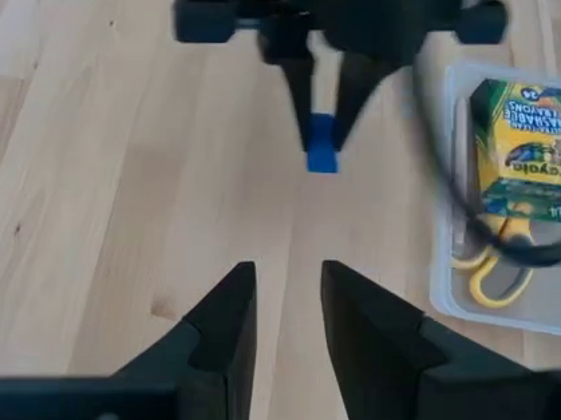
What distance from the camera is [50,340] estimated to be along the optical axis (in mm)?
296

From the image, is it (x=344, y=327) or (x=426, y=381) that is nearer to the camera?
(x=426, y=381)

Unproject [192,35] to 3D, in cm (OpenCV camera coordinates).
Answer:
(-4.8, -9.4, 22.6)

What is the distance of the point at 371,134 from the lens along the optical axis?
1.263 ft

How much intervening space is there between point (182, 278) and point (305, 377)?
0.380ft

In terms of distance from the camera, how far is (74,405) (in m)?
0.032

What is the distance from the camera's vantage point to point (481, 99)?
388mm

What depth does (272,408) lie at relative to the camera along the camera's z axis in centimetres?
30.4

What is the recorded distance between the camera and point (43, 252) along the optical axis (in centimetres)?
31.4

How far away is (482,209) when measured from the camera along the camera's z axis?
0.362 meters

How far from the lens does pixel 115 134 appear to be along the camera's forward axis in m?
0.351

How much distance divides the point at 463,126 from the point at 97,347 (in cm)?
35.2

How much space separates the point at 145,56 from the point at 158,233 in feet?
0.544

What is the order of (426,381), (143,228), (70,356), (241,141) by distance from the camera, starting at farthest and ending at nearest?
1. (241,141)
2. (143,228)
3. (70,356)
4. (426,381)

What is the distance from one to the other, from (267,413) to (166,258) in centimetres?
13.3

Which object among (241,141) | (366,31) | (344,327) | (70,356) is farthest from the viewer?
(241,141)

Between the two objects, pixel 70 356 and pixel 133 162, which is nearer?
pixel 70 356

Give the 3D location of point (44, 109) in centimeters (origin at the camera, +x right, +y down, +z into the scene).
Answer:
(-20.0, -8.6, 35.0)

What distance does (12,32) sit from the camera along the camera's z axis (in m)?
0.369

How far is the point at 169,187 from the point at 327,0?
0.198 metres

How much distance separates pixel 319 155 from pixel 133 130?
0.165 m

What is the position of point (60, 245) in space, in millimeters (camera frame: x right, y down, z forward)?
(-168, 27, 317)

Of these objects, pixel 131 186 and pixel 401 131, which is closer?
pixel 131 186
